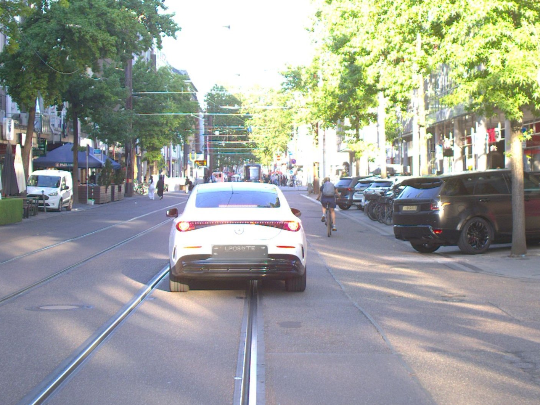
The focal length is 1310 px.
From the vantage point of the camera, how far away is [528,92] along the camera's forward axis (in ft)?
83.4

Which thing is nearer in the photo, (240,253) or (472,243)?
(240,253)

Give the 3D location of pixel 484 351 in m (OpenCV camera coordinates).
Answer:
(1.91, 1.32, 11.72)

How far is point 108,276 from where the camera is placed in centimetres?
2035

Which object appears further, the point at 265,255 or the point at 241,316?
the point at 265,255

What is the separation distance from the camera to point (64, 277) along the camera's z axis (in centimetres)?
2036

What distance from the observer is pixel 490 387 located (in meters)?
9.78

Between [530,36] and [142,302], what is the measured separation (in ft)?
39.6

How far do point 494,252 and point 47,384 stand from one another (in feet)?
61.2

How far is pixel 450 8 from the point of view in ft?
86.4

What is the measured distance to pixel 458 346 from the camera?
1204cm

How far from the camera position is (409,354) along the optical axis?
37.8ft

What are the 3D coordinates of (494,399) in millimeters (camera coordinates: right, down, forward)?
(1568, 1365, 9135)

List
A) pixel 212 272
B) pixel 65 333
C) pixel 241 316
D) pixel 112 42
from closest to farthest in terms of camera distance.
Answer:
pixel 65 333 → pixel 241 316 → pixel 212 272 → pixel 112 42

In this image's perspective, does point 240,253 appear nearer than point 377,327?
No

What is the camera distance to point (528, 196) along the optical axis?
26.3 meters

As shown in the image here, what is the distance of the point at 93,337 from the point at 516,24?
15.2 meters

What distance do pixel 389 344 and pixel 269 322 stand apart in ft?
6.70

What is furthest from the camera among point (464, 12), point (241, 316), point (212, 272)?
point (464, 12)

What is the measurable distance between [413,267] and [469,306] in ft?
24.3

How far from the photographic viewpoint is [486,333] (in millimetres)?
13026

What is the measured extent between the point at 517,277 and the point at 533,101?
18.0ft

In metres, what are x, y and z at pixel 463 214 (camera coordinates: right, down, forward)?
(3.98, 0.23, 26.88)
